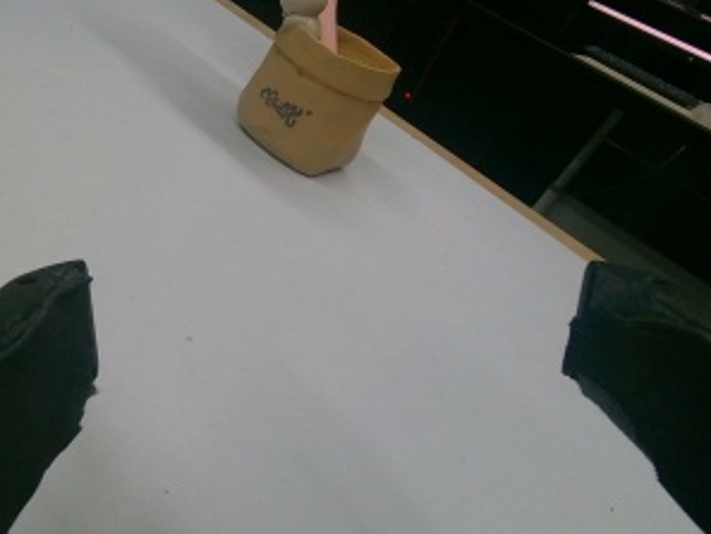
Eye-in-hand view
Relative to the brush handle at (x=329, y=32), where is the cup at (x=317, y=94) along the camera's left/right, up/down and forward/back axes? left by 0.8 centimetres, down by 4.4 centimetres and back by 1.9 centimetres
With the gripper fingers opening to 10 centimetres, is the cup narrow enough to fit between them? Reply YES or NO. YES
